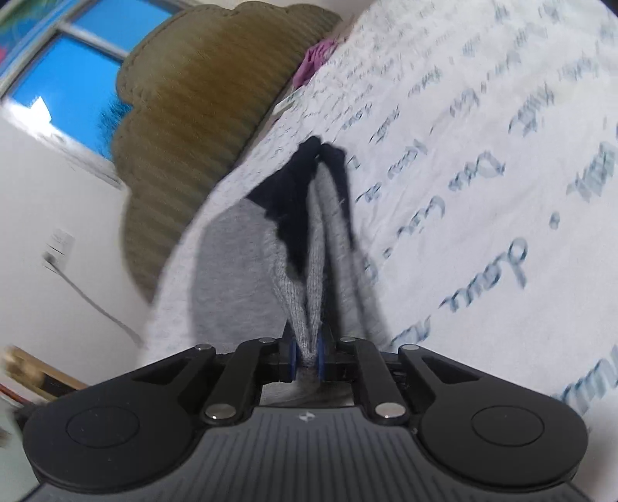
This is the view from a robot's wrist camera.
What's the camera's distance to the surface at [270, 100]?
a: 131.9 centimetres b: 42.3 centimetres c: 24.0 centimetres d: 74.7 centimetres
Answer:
a
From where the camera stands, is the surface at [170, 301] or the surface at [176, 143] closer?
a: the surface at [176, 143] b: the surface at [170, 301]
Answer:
b
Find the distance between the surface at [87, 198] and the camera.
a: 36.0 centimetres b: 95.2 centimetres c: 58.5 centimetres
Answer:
b
